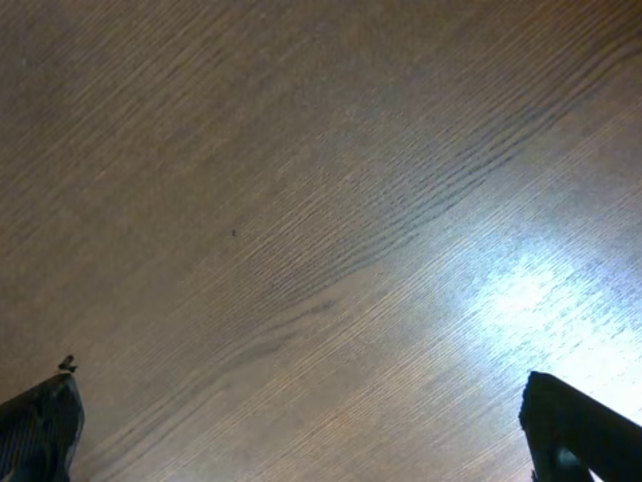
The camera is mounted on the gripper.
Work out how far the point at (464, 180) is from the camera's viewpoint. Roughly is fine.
~300 mm
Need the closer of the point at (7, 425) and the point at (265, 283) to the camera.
the point at (7, 425)
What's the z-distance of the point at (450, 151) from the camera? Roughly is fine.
~294 mm
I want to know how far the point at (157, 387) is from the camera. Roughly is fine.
~306 mm
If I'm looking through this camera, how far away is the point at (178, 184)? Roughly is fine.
~276 mm
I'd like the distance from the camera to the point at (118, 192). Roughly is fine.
~272 mm
